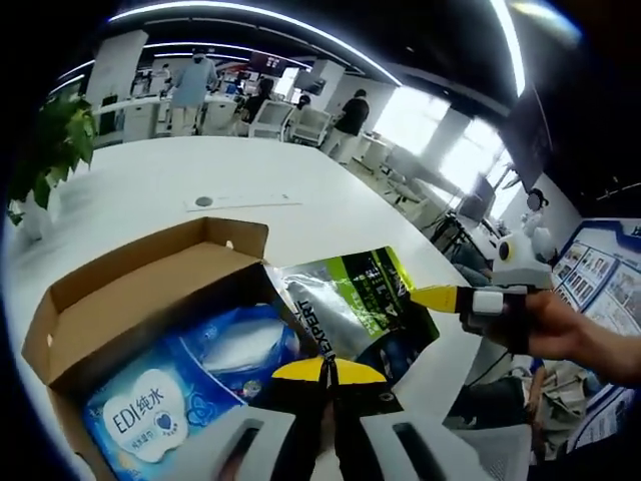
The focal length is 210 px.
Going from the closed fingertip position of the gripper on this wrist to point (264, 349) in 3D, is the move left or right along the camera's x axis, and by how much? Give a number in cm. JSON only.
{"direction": "left", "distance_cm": 6.1}

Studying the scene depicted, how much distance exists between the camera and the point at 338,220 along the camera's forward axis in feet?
1.77

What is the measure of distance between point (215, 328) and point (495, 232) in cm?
175.7

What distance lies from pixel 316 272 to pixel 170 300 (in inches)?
5.25

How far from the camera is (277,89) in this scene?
11.276 feet

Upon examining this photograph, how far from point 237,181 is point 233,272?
397mm

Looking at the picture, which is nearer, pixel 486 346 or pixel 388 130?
pixel 486 346

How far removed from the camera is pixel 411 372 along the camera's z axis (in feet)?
0.96

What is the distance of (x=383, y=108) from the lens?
383.6cm

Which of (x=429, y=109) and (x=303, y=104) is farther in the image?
(x=429, y=109)

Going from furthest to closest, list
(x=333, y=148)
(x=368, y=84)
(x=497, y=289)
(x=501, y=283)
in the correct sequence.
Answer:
1. (x=368, y=84)
2. (x=333, y=148)
3. (x=501, y=283)
4. (x=497, y=289)

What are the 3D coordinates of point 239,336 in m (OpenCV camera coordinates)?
(-0.088, 0.073, 0.183)

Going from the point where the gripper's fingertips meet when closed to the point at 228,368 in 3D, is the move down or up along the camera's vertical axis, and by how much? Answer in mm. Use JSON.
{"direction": "down", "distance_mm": 46}

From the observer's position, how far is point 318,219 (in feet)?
1.66

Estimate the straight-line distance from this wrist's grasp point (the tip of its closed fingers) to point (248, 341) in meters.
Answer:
0.10

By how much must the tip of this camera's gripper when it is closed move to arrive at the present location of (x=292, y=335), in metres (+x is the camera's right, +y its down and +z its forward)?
(-0.038, 0.029, 0.092)

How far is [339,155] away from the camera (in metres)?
3.22

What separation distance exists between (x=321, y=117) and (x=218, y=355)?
323.2 cm

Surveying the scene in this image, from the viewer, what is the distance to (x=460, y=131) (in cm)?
295.4

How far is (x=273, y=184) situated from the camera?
0.55 m

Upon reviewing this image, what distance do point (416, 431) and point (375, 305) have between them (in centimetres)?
13.9

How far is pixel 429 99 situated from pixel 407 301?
4896 millimetres

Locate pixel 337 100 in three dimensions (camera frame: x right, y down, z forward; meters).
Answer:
(0.177, -4.161, 4.319)

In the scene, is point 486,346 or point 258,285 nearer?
point 258,285

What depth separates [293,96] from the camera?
2.52 m

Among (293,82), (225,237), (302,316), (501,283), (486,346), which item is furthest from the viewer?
(293,82)

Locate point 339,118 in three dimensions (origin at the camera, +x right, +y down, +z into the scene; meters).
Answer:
(0.136, -2.198, 2.723)
